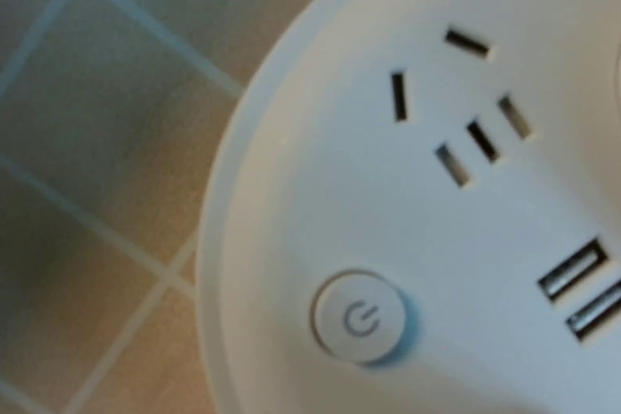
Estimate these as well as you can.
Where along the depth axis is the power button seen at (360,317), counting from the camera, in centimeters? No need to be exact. 12 centimeters
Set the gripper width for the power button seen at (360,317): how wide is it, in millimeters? 16 millimeters
